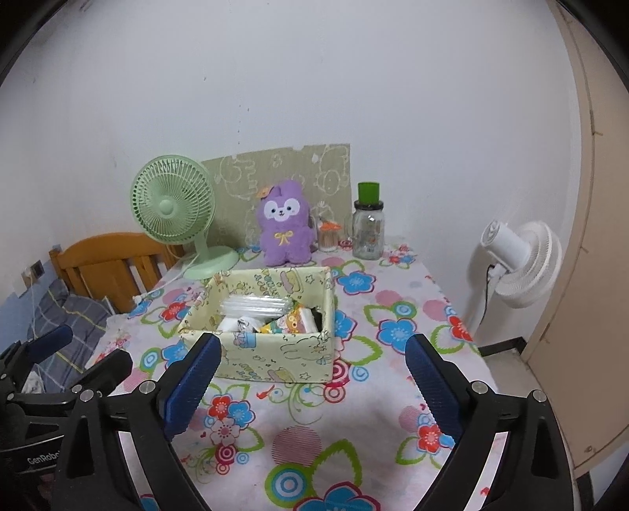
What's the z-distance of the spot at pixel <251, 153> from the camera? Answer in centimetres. 59.4
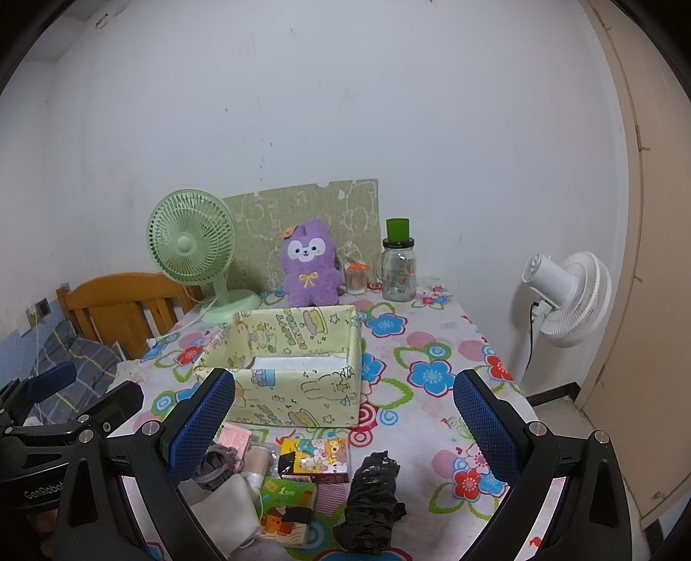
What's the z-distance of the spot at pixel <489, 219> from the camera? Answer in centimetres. 65.0
